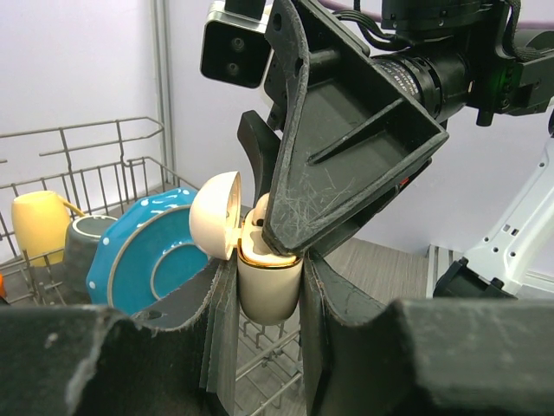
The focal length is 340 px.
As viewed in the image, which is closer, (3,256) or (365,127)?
(365,127)

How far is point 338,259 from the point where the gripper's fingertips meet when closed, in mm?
564

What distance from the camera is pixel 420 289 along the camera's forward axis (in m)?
0.628

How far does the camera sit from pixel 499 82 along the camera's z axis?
8.53 inches

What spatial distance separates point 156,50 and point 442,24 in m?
0.800

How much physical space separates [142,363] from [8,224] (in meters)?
0.713

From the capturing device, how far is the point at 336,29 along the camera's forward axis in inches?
5.77

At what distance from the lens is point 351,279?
0.640m

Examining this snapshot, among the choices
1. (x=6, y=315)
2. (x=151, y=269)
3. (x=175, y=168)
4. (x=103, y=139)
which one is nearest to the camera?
(x=6, y=315)

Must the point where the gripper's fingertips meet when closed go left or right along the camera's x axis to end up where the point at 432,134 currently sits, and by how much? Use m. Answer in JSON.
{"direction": "right", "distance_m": 0.064}

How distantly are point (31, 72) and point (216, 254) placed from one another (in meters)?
0.692

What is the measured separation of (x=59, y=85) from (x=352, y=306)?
0.761 meters

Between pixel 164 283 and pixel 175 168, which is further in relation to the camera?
pixel 175 168

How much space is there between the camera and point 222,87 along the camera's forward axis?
0.826 m

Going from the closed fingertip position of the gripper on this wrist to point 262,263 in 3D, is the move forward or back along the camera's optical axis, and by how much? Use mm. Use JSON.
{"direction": "back", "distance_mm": 43}

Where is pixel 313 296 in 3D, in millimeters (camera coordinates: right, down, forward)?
(9, 23, 88)

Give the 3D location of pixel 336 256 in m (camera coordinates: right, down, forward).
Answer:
(0.121, 0.097, 0.703)

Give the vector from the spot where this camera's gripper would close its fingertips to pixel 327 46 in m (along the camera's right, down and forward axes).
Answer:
(0.025, -0.091, 0.001)

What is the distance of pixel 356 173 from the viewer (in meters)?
0.128

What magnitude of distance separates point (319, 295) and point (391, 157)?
74 mm

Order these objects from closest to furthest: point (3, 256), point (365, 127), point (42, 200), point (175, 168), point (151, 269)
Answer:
point (365, 127), point (151, 269), point (42, 200), point (3, 256), point (175, 168)

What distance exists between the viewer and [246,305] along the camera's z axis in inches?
4.53

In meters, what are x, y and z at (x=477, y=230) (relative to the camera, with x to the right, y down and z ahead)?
(0.422, 0.044, 0.713)

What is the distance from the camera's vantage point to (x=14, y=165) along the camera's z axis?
60.9 cm

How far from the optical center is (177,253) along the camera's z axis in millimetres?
392

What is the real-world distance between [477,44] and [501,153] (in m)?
0.512
